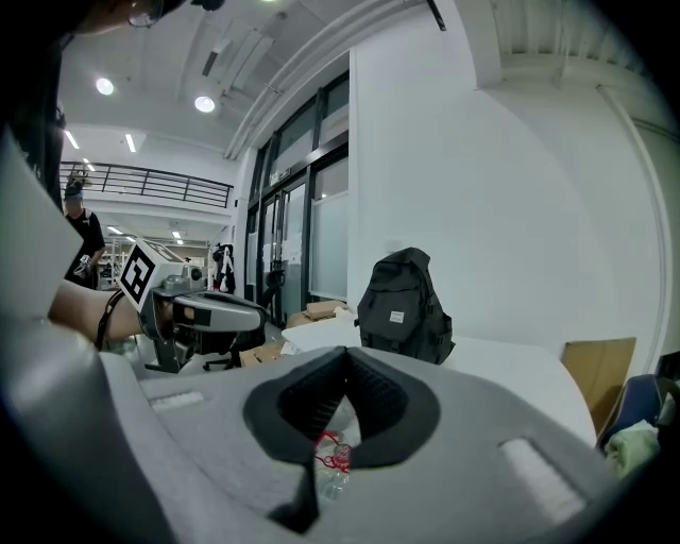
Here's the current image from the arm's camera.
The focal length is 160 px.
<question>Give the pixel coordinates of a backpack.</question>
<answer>[406, 309]</answer>
